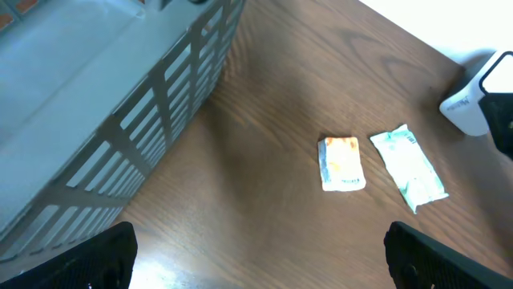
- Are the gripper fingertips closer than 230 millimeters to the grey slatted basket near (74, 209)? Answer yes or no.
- Yes
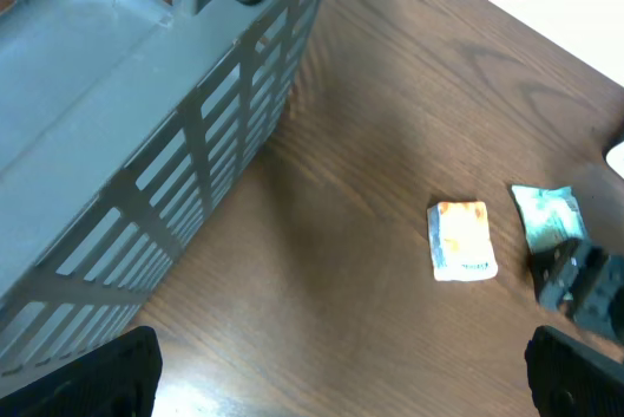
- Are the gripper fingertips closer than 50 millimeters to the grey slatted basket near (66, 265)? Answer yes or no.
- No
